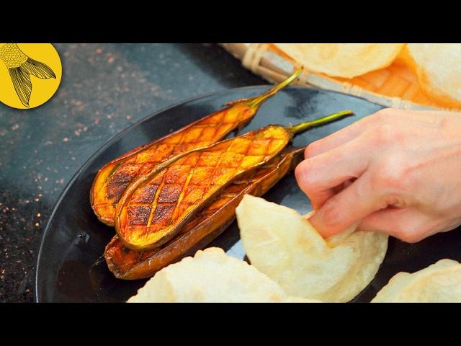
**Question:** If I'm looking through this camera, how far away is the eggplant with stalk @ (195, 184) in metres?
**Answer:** 0.525

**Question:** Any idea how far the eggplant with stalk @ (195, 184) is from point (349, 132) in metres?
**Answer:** 0.103

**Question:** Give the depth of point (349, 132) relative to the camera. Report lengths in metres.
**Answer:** 0.492

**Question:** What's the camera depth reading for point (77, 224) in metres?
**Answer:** 0.523

